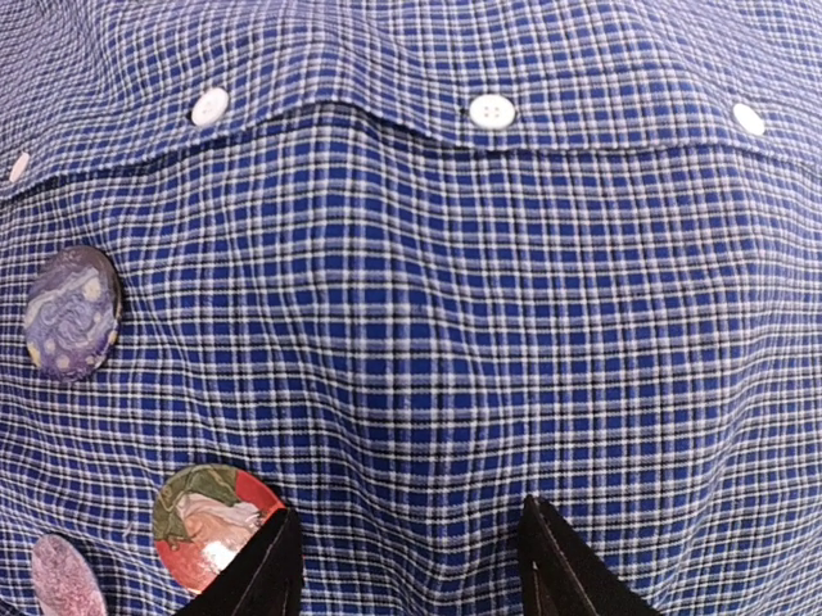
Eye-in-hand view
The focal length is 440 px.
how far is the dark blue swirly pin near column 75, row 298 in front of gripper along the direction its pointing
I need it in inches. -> about 1.6 in
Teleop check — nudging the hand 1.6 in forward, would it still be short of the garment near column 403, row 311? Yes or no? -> no
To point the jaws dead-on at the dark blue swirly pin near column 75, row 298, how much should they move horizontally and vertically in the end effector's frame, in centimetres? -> left 10.1 cm / up 4.1 cm
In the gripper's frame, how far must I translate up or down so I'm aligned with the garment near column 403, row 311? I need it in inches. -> up 1.7 in
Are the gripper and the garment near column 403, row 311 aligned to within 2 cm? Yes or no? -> no
